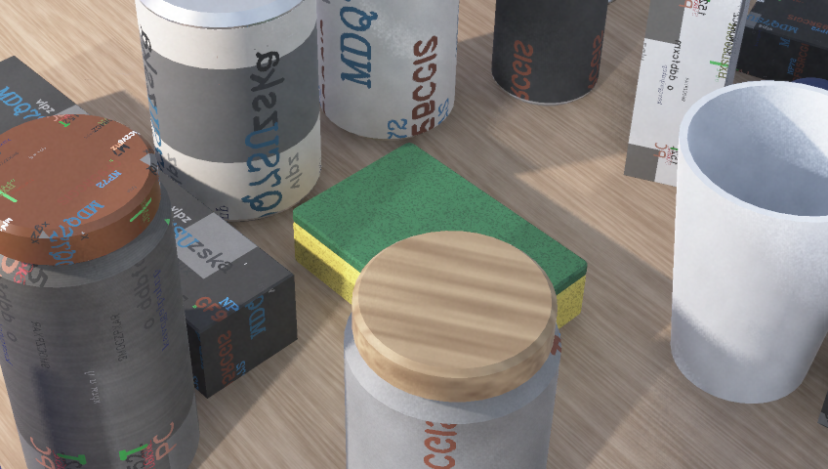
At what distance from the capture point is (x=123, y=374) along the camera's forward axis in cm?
47.3

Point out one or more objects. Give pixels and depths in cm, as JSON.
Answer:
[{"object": "jar", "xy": [92, 300], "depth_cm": 44.6}]

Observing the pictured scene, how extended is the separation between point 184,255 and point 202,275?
0.014m

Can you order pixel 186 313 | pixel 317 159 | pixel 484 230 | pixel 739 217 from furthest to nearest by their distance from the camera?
pixel 317 159 → pixel 484 230 → pixel 186 313 → pixel 739 217

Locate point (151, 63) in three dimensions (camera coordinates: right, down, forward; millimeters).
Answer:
(-108, -70, 593)

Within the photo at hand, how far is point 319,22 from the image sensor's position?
2.146 ft

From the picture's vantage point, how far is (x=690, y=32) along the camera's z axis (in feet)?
1.982

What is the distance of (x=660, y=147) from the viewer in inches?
25.50

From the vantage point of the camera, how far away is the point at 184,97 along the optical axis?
0.590m

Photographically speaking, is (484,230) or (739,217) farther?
(484,230)

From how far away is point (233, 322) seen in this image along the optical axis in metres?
0.548

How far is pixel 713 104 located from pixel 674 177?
0.404ft

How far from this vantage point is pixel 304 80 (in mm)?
603

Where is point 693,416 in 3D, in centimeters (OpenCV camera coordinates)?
(10.9, 7.1, 56.0)

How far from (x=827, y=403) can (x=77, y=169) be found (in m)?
0.293

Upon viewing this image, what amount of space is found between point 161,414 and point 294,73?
165 millimetres

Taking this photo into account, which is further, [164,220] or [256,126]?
[256,126]

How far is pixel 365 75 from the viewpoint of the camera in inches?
25.57
